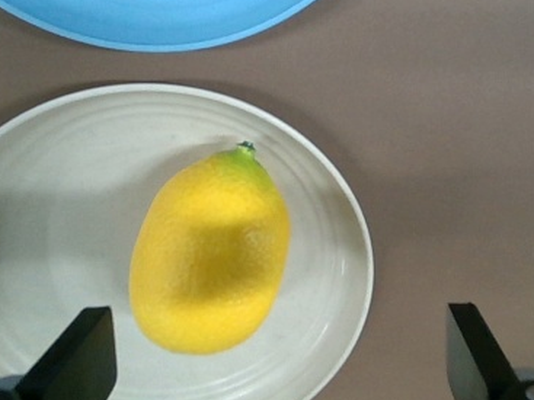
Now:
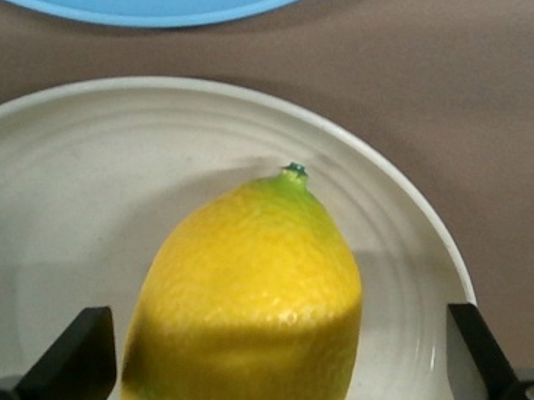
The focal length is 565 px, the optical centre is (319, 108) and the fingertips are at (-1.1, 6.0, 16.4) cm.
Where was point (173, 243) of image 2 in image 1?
[165, 193]
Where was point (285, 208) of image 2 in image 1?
[239, 171]
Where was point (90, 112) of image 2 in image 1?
[105, 105]
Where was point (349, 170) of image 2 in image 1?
[285, 146]
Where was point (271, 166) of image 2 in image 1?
[231, 142]
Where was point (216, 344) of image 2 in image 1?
[194, 255]
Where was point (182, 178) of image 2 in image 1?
[169, 149]
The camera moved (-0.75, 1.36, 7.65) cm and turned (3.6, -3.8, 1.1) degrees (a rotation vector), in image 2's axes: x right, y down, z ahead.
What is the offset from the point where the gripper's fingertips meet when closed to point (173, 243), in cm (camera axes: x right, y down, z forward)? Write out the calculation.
Same point in image 1: (165, 193)
Lens distortion: small
Corrected for the turn = (165, 193) rotated by (-3.6, 3.8, -1.1) degrees = (205, 231)
Disparity in x = 205 - 173 = 32 px
Pixels from centre = 205 - 319 = -114 px
Depth = (focal length * move right - pixels from centre * move ahead) / disparity = (565 * (-0.75) - (-114) * 7.65) / 32 = (-423.75 - (-872.1)) / 32 = 448.35 / 32 = 14.0 cm
Right of the camera = (x - centre x) * depth / focal length = (173 - 319) * 14.0 / 565 = -3.6 cm
Down from the camera = (y - centre y) * depth / focal length = (243 - 108) * 14.0 / 565 = 3.3 cm
Offset = (right, down, depth) - fingertips = (-3.6, 3.3, 14.0) - (-1.1, 6.0, 16.4) = (-2.5, -2.7, -2.4) cm
Would closing now pinch that exact spot? no
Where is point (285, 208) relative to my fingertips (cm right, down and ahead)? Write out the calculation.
Same point in image 1: (239, 171)
Lens distortion: small
Corrected for the turn = (239, 171) rotated by (-3.6, 3.8, -1.1) degrees = (278, 208)
Disparity in x = 278 - 285 = -7 px, too small to triangulate
Estimated depth ~ 14.6 cm
Right of the camera = (x - centre x) * depth / focal length = (285 - 319) * 14.6 / 565 = -0.9 cm
Down from the camera = (y - centre y) * depth / focal length = (208 - 108) * 14.6 / 565 = 2.6 cm
Offset = (right, down, depth) - fingertips = (-0.9, 2.6, 14.6) - (-1.1, 6.0, 16.4) = (0.2, -3.4, -1.8) cm
Would closing now pinch that exact spot? no
